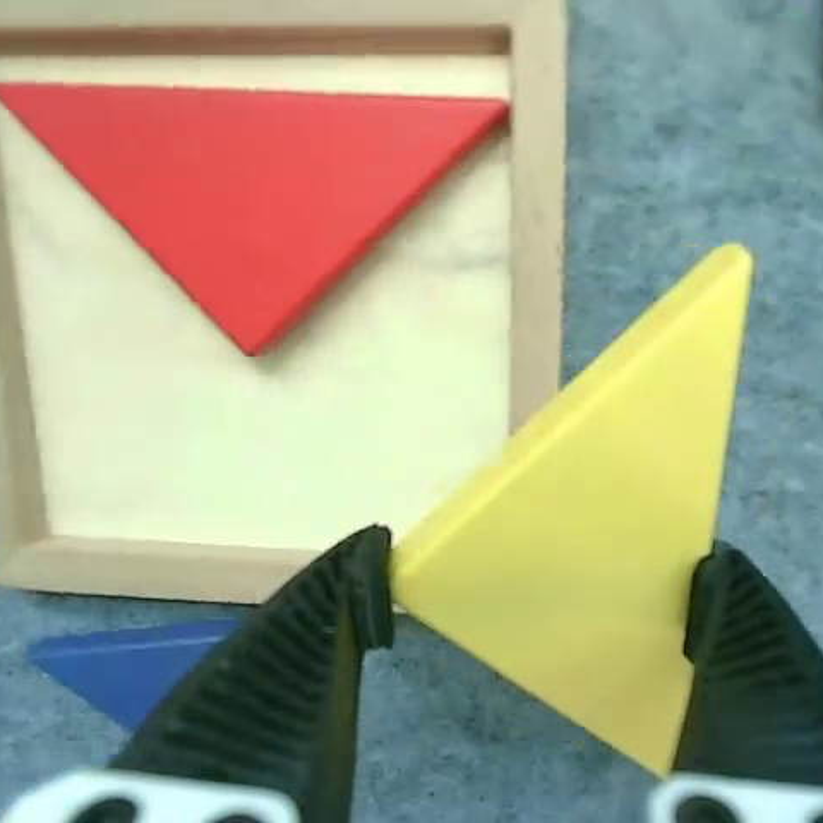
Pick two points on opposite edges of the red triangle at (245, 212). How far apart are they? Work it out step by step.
True size ≈ 4.5 cm
Endpoints: (241, 346), (250, 91)
Size in the image = √((250 − 241)² + (346 − 91)²) = 255 px
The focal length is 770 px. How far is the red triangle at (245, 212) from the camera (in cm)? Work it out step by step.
Distance = focal length × true size / size in the image = 770 × 4.5 / 255 = 13.6 cm
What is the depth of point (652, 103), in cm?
14.1
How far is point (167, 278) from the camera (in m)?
0.15
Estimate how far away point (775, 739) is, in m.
0.08
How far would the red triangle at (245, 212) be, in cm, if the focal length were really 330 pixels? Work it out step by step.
Distance = focal length × true size / size in the image = 330 × 4.5 / 255 = 5.8 cm
